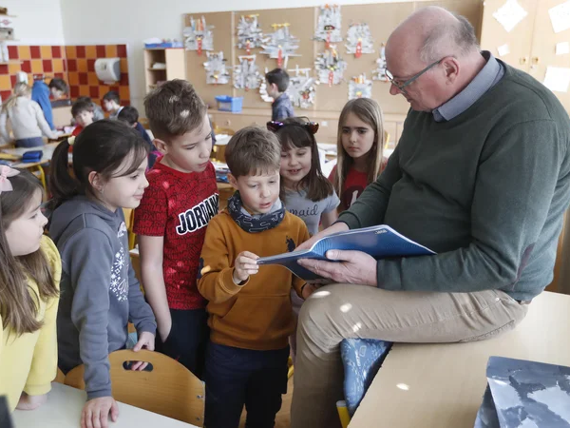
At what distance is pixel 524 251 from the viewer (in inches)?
53.3

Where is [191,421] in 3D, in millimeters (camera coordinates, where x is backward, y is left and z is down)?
(-1483, 276, 611)

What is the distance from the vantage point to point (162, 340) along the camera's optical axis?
1740 millimetres

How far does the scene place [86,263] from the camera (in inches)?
52.5

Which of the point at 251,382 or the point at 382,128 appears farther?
the point at 382,128

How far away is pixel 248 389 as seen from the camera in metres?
1.77

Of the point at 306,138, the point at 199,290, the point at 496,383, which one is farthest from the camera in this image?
the point at 306,138

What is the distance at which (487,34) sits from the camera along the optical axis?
5.08 meters

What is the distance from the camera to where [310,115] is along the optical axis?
6.30m

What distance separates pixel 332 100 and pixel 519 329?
5.07 metres

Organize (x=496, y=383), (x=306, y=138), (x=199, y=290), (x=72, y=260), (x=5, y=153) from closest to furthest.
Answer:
1. (x=496, y=383)
2. (x=72, y=260)
3. (x=199, y=290)
4. (x=306, y=138)
5. (x=5, y=153)

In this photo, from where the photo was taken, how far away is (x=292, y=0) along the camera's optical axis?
245 inches

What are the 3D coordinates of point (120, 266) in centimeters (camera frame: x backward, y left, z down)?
(-153, 51, 16)

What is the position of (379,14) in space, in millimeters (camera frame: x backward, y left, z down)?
(-5831, -1057, -2242)

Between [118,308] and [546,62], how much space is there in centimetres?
487

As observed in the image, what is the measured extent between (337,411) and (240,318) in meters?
0.41

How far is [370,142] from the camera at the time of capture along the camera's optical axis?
242cm

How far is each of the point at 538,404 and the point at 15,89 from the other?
19.3 ft

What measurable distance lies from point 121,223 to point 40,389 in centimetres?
55

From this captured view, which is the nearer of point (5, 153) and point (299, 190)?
point (299, 190)

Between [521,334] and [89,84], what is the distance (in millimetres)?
7542

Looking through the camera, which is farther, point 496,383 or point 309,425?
point 309,425

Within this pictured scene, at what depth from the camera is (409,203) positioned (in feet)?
5.01
